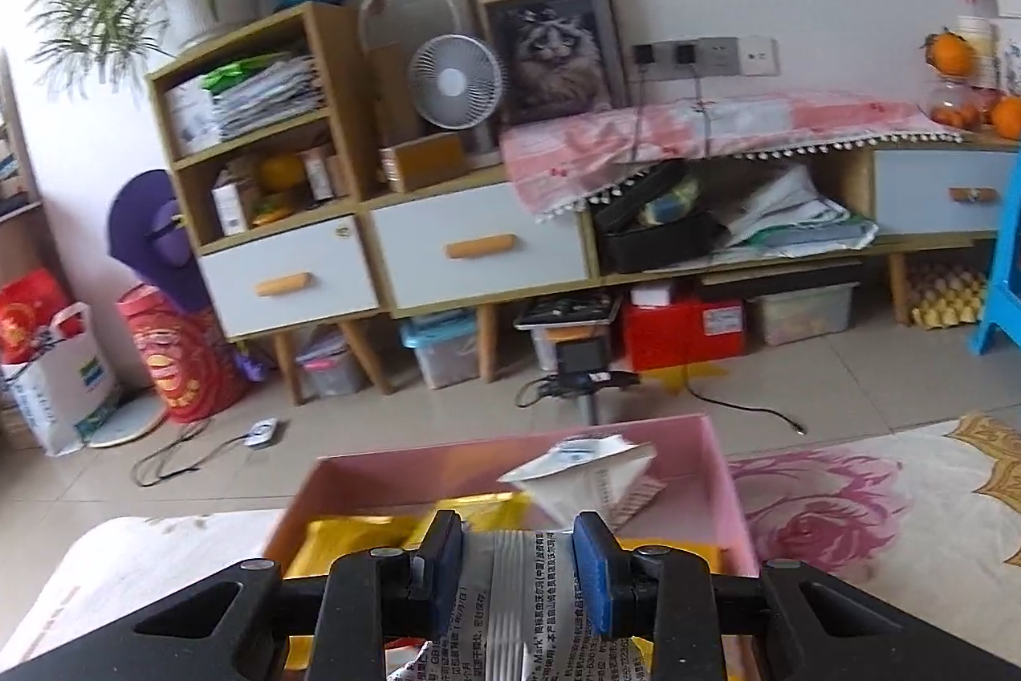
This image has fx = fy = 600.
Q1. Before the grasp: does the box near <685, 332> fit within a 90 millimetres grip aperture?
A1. Nope.

